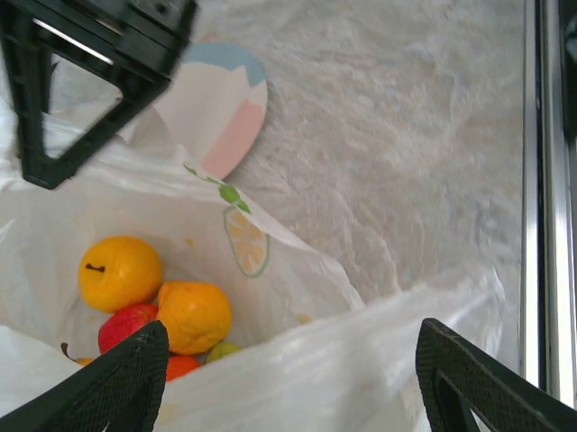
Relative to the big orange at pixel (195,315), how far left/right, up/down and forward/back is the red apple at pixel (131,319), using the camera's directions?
2.5 in left / 0.4 in down / 0.8 in forward
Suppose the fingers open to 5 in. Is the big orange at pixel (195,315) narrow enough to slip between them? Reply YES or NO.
YES
